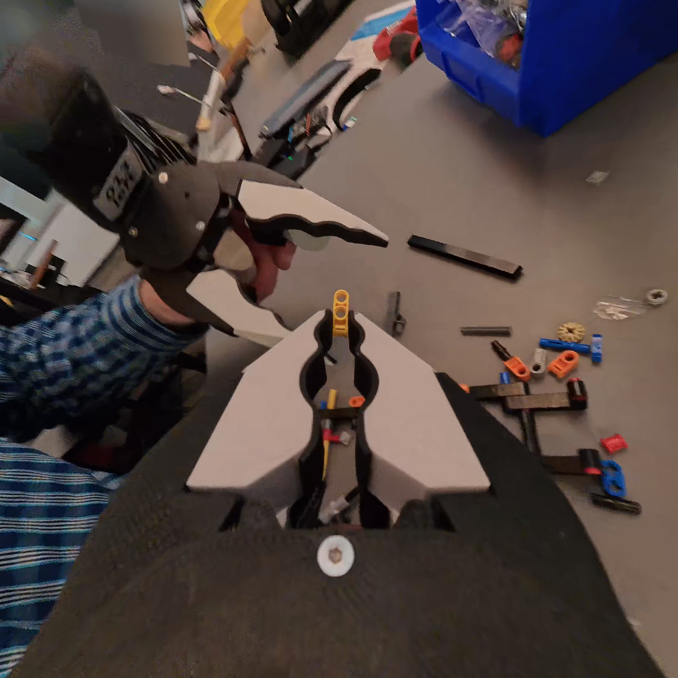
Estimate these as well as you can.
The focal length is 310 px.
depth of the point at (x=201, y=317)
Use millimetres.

189

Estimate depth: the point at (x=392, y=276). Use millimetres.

280

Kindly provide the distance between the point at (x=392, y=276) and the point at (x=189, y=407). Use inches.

67.6

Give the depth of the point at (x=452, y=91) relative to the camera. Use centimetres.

34.1

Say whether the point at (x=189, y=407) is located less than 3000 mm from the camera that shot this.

Yep

